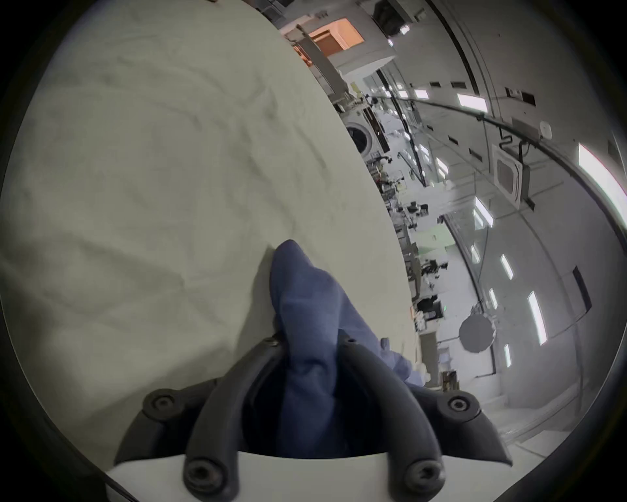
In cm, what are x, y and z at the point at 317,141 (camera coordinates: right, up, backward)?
(0.6, 17.3, -25.8)

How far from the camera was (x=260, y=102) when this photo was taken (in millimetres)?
138

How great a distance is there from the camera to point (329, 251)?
184mm

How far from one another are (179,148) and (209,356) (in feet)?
0.323

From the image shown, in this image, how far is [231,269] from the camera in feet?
0.276

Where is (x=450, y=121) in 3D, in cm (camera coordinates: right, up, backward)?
(609.0, 580.4, -538.0)

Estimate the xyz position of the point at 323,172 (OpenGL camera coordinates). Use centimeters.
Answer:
(1.2, 10.4, -23.1)

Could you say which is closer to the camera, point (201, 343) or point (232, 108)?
point (201, 343)

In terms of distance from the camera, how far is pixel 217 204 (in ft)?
0.278

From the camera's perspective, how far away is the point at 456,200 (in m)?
5.928

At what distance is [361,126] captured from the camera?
166.1cm

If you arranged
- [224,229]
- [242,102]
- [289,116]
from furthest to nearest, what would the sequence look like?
1. [289,116]
2. [242,102]
3. [224,229]

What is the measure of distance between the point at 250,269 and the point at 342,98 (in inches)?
81.85

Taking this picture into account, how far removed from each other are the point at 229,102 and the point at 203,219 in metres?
0.102

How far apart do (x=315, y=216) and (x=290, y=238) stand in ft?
0.174

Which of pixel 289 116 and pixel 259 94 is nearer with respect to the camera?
pixel 259 94

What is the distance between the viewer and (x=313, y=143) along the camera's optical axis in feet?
0.771

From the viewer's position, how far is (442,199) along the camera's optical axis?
610.3 centimetres

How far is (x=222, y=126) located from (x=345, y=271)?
0.181m

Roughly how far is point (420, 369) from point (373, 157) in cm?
208.1

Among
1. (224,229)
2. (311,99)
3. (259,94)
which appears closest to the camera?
(224,229)

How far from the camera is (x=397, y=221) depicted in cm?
527.5
